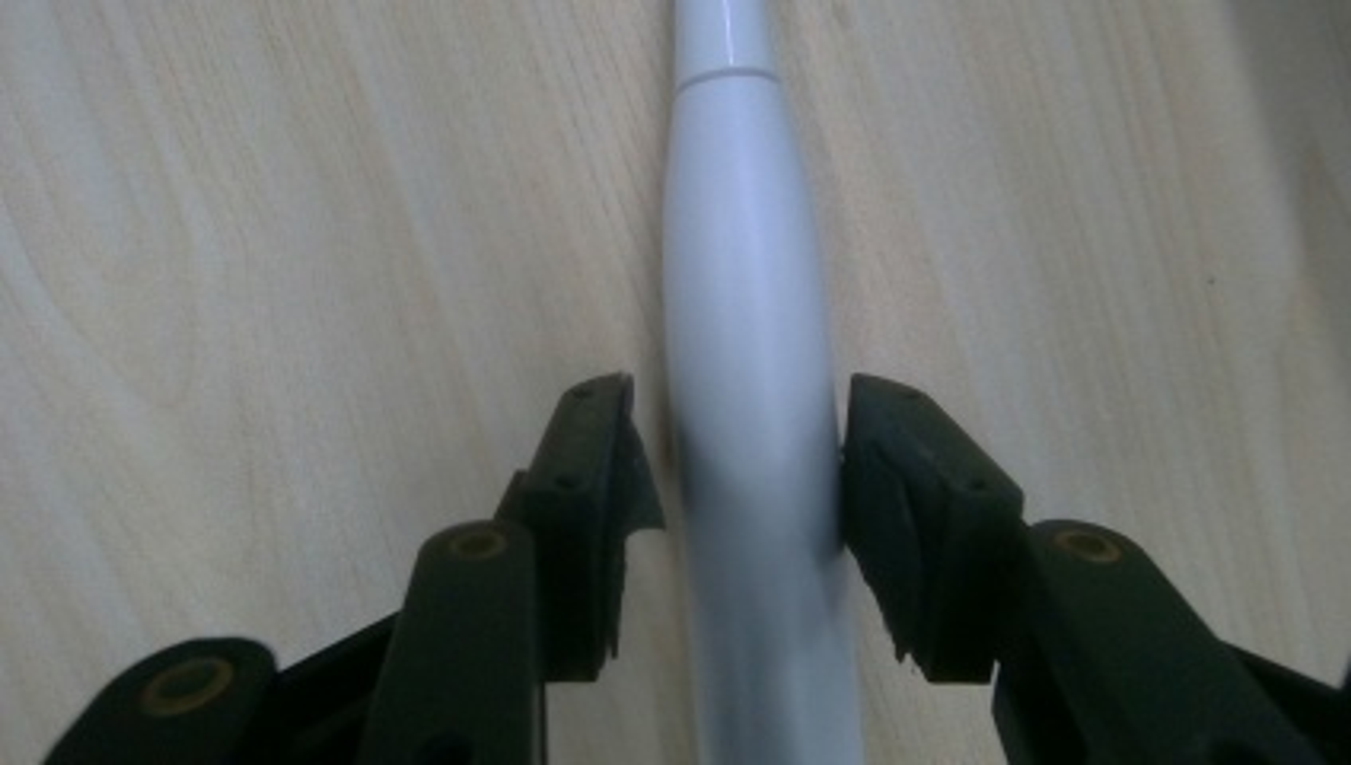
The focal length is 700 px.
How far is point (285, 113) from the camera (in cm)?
11.8
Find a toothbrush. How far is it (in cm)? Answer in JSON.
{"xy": [747, 336], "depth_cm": 8.8}
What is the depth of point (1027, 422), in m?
0.126
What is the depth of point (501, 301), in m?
0.121
